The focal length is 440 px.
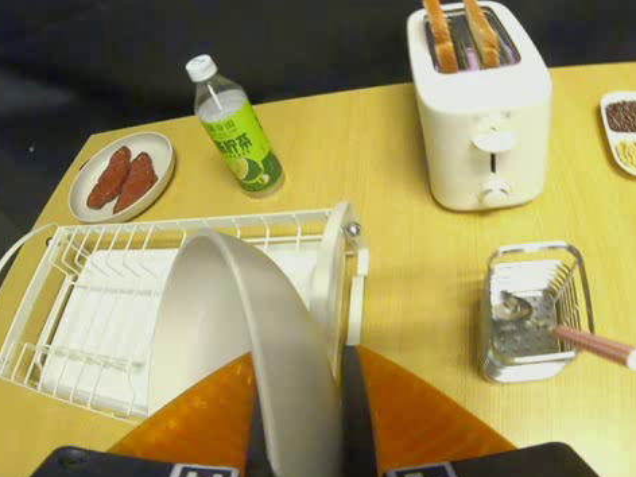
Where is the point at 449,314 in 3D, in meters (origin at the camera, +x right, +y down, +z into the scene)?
(0.125, 0.087, 0.407)

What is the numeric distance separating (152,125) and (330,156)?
15.73 inches

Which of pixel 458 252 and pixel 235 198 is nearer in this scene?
pixel 458 252

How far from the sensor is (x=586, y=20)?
55.7 centimetres

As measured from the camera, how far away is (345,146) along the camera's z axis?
58.6cm

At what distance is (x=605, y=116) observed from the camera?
455 mm

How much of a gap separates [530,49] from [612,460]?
1.457 ft

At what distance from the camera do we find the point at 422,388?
0.379 ft

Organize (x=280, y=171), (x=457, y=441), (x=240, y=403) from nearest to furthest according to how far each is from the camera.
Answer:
1. (x=457, y=441)
2. (x=240, y=403)
3. (x=280, y=171)

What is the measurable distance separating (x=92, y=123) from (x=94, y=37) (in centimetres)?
25.2

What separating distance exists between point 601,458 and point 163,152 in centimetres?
73.4

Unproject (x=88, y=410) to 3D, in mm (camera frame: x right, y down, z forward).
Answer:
(-272, 249, 444)

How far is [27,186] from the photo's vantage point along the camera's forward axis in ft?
3.109

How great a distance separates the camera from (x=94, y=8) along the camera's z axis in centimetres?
58.0

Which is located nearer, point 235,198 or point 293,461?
point 293,461

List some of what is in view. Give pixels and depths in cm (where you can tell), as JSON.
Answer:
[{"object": "small metal basket", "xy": [530, 315], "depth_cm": 35.3}, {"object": "small dish", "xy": [120, 178], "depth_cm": 65.4}, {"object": "bottle", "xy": [235, 128], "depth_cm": 46.7}, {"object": "white toaster", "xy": [481, 125], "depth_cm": 34.9}, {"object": "white wire dish rack", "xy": [78, 309]}, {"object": "pale plate", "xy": [295, 368]}]

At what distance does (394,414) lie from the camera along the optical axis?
0.105m

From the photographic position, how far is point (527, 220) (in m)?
0.436
